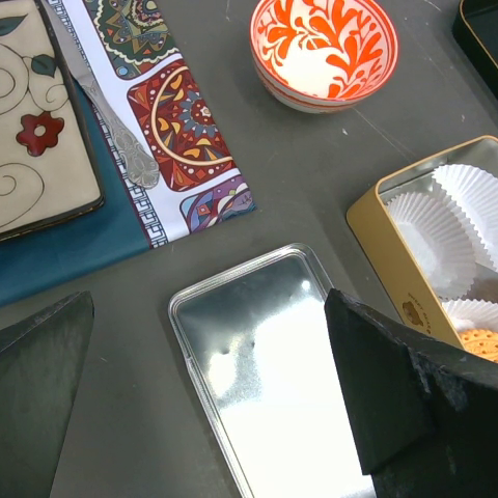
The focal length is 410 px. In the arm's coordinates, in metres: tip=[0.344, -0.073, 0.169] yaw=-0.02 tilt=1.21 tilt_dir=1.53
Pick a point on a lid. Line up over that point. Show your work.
Lid: pixel (282, 416)
Where the gripper would land: (198, 344)
Offset right in the picture ≈ 0.059 m
Offset up in the picture ≈ -0.048 m
Picture right, in the arm's axes = (cos(yaw), sin(yaw)) = (cos(-0.02), sin(-0.02)) = (1.000, -0.020)
Picture up, in the arm's axes = (-sin(yaw), cos(yaw)) = (0.020, 1.000)
Move = offset right × picture right + offset up × picture up = 0.059 × (1.000, -0.020) + (-0.048) × (0.020, 1.000) = (0.058, -0.049) m
Goal = tip + move = (0.344, -0.073) + (0.058, -0.049) = (0.402, -0.122) m
Length of the move = √(0.058² + (-0.049)²) = 0.076 m
Lined up to begin with (within 0.02 m)? 0.076 ≥ 0.02, so no
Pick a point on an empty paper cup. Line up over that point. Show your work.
Empty paper cup: pixel (479, 198)
Where the gripper would land: (198, 344)
Offset right in the picture ≈ 0.219 m
Offset up in the picture ≈ 0.111 m
Picture right, in the arm's axes = (cos(yaw), sin(yaw)) = (cos(-0.02), sin(-0.02)) = (1.000, -0.020)
Picture up, in the arm's axes = (-sin(yaw), cos(yaw)) = (0.020, 1.000)
Move = offset right × picture right + offset up × picture up = 0.219 × (1.000, -0.020) + 0.111 × (0.020, 1.000) = (0.221, 0.107) m
Goal = tip + move = (0.344, -0.073) + (0.221, 0.107) = (0.565, 0.034) m
Length of the move = √(0.221² + 0.107²) = 0.246 m
Lined up to begin with (within 0.02 m)? 0.246 ≥ 0.02, so no
